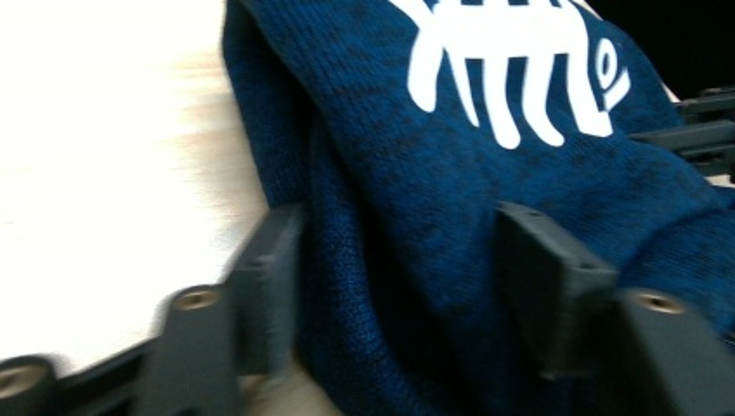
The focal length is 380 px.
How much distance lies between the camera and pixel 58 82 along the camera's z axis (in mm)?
109

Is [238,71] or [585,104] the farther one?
[585,104]

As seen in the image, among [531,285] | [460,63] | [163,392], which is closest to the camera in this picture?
[163,392]

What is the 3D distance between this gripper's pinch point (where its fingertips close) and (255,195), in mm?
46

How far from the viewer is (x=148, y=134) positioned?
113 mm

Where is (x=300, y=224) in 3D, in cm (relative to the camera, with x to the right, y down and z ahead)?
(-1.5, 0.4, 8.4)

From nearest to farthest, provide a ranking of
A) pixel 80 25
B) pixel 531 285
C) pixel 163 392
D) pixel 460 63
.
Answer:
pixel 163 392 → pixel 531 285 → pixel 460 63 → pixel 80 25

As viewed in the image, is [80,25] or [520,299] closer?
[520,299]

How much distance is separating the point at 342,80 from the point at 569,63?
9.4cm

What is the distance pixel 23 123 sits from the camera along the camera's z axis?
10.0 cm

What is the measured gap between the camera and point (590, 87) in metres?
0.135

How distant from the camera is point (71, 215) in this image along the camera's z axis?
0.094m

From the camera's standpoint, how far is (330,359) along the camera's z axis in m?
0.080

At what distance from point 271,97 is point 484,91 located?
59 mm

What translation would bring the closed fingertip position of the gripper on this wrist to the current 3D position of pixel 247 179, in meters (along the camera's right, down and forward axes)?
(-0.048, -0.017, 0.005)

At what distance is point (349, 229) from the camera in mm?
79

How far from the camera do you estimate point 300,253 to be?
8.2 cm

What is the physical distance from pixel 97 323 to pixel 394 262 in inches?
2.71

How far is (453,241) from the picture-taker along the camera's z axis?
0.267ft

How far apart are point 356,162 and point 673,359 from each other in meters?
0.060

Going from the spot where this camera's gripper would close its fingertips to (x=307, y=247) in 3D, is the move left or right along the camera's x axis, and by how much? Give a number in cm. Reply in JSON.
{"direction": "left", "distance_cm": 2.3}

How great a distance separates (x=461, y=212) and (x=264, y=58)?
59 mm

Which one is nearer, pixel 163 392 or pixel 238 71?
pixel 163 392

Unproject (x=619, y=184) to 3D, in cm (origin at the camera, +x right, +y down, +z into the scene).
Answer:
(8.1, -0.8, 12.1)

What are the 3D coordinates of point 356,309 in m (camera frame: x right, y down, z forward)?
(-0.002, 0.021, 0.077)

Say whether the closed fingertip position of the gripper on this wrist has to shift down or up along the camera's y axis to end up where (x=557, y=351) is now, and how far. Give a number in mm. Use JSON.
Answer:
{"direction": "down", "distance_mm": 20}
